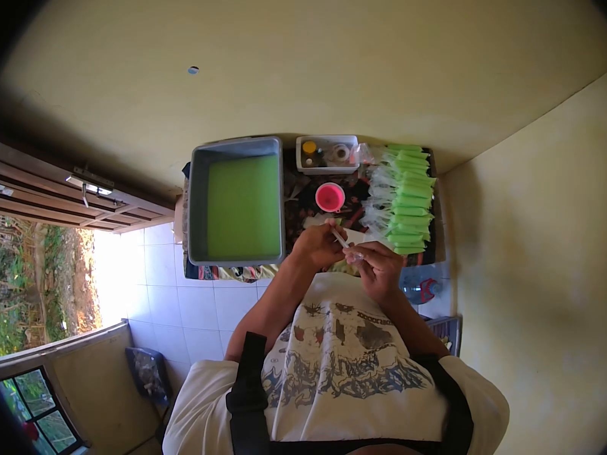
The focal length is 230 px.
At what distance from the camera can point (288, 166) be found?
2.648 feet

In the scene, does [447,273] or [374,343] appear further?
[447,273]

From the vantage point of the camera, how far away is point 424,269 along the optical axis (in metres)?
1.264

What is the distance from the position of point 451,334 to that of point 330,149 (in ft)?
3.885

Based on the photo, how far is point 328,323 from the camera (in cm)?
34.9

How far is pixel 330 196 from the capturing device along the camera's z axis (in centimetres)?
73.4

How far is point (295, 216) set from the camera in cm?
77.4

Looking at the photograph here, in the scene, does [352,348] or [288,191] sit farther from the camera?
[288,191]

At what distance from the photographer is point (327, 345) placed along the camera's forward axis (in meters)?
0.290

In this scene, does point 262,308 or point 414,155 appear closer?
point 262,308

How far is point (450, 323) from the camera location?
106.6 centimetres

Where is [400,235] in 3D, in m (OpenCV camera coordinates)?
(0.324, 0.025, 0.733)

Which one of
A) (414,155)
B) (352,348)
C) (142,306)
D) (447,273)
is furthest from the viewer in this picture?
(142,306)

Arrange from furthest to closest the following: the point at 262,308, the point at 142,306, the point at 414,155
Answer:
the point at 142,306, the point at 414,155, the point at 262,308

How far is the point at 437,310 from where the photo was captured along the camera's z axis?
3.867 feet

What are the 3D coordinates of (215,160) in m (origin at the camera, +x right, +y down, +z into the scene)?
(-0.315, -0.238, 0.768)

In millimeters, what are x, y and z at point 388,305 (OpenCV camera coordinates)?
(159, 148, 406)

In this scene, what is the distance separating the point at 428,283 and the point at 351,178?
661mm

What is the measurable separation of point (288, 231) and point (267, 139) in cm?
30.6

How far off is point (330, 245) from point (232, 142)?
0.477 m

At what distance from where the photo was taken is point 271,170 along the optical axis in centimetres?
80.6

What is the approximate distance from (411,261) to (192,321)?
1.512 metres

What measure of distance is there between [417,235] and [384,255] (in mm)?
411
